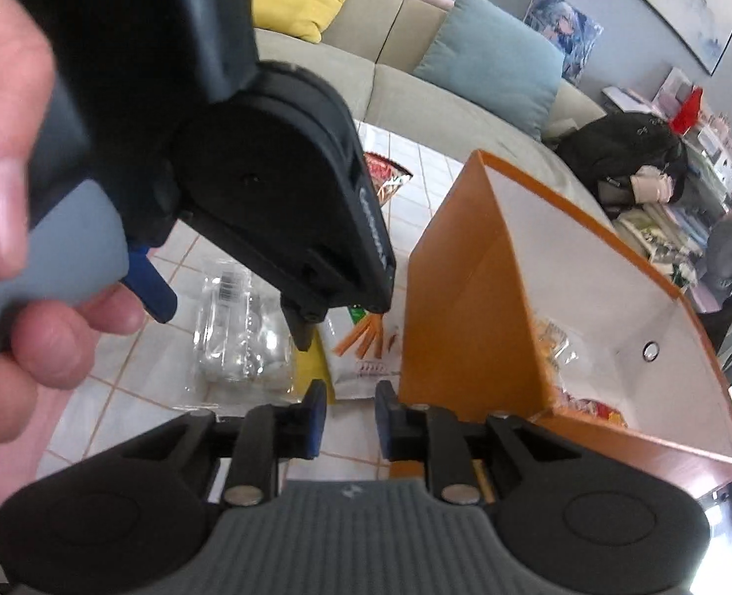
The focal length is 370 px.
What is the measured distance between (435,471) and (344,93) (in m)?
0.70

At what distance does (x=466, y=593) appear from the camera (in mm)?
34

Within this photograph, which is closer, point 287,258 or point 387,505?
point 387,505

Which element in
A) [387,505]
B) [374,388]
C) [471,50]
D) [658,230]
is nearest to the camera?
[387,505]

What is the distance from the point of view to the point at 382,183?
306 millimetres

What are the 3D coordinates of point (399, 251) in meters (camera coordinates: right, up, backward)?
(0.030, 0.041, -0.326)

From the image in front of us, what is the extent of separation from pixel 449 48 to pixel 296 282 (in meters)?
1.14

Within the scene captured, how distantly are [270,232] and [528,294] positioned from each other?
29.8 centimetres

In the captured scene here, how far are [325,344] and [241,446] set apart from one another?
14.0 cm

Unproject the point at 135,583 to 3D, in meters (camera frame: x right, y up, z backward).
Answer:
(-0.030, -0.038, -0.030)

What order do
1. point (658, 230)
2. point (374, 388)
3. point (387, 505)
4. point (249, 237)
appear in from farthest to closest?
1. point (658, 230)
2. point (374, 388)
3. point (249, 237)
4. point (387, 505)

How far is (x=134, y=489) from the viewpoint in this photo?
1.92 inches

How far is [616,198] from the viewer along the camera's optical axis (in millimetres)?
855

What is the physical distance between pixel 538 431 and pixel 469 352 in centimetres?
7.7

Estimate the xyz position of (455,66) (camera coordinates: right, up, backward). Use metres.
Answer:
(0.276, 0.697, -0.938)

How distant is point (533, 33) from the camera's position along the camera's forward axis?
922 mm

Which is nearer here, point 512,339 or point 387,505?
point 387,505

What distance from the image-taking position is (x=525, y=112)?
97.3 cm

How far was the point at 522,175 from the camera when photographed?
9.97 inches

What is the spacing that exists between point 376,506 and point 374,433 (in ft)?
0.51

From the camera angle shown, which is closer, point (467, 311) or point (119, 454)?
point (119, 454)

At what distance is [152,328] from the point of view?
18.6 cm

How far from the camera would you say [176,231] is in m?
0.24
